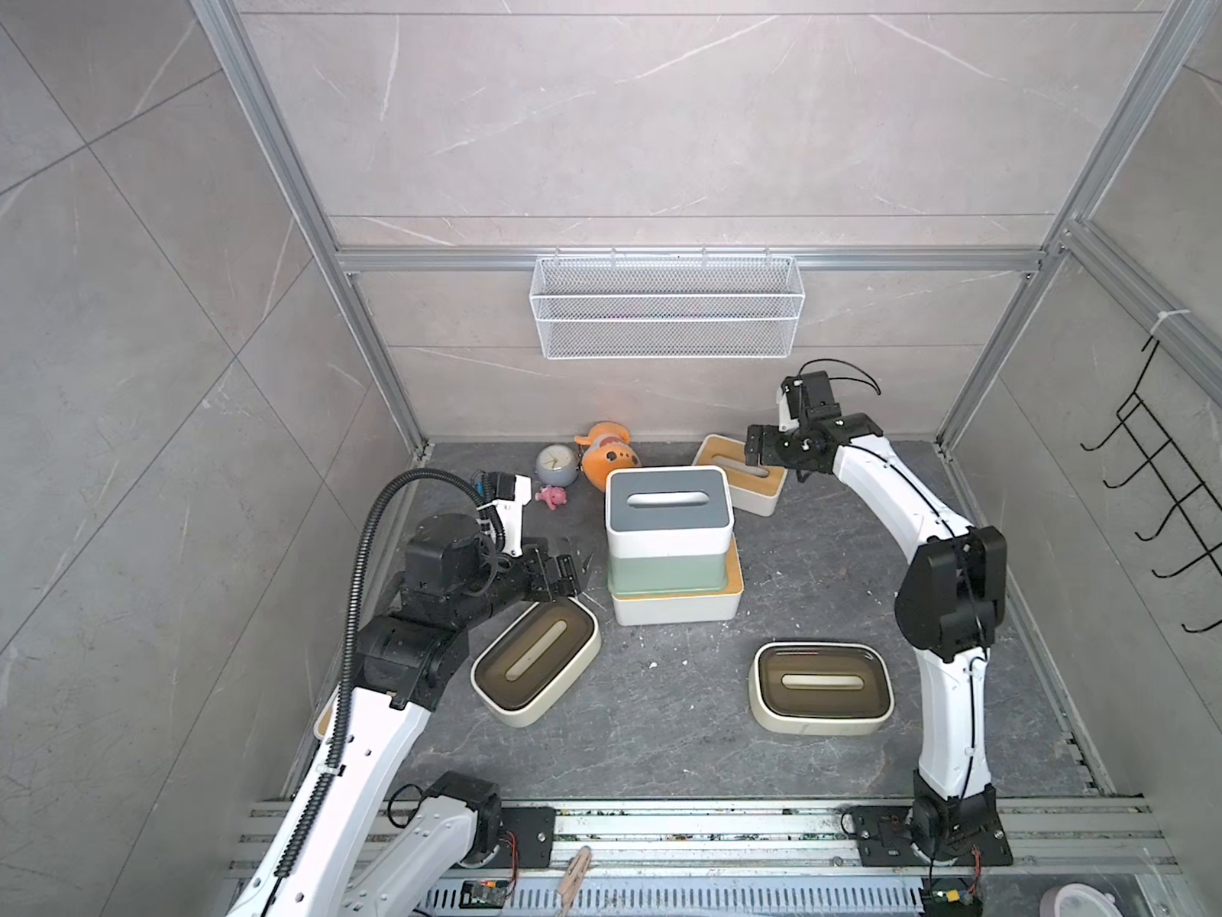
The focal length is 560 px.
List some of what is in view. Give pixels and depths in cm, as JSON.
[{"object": "white tissue box grey lid", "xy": [671, 509], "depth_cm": 79.9}, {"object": "large bamboo lid tissue box", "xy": [681, 607], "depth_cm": 91.3}, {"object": "mint green tissue box", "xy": [631, 575], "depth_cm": 86.0}, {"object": "small grey alarm clock", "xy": [557, 464], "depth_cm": 113.3}, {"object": "small pink pig toy", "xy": [554, 497], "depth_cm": 110.1}, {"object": "orange plush fish toy", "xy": [606, 448], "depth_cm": 108.2}]
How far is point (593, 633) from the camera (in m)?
0.871
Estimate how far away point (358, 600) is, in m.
0.460
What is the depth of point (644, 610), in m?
0.913
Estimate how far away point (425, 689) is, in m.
0.464
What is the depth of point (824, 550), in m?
1.049
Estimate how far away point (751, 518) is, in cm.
109.7
